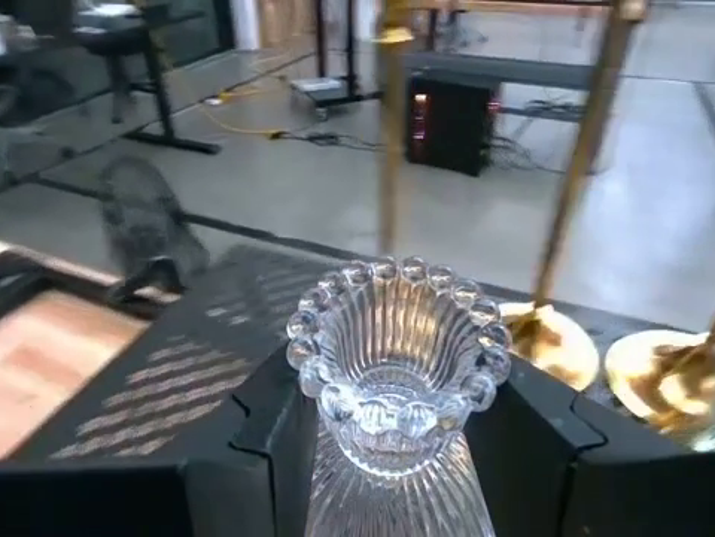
When you look at this photo, can you tell me which of the two, pixel (401,373) or pixel (213,64), is positioned farther away from the camera that took it? -> The farther one is pixel (213,64).
When you look at this photo, can you tell me which of the two, pixel (367,306) or pixel (534,272), is positioned farther away from the camera that took it? -> The farther one is pixel (534,272).
When you look at this photo, can you tell me which of the two, pixel (465,39) or pixel (160,182), is positioned farther away from the camera that took it? -> The farther one is pixel (465,39).
Measure pixel (213,64) to pixel (465,39), straight line. No need to be exact. -> It's about 2.6 m.
What distance separates pixel (180,218) from the camera? No need to be exact. -> It's 1.8 m away.
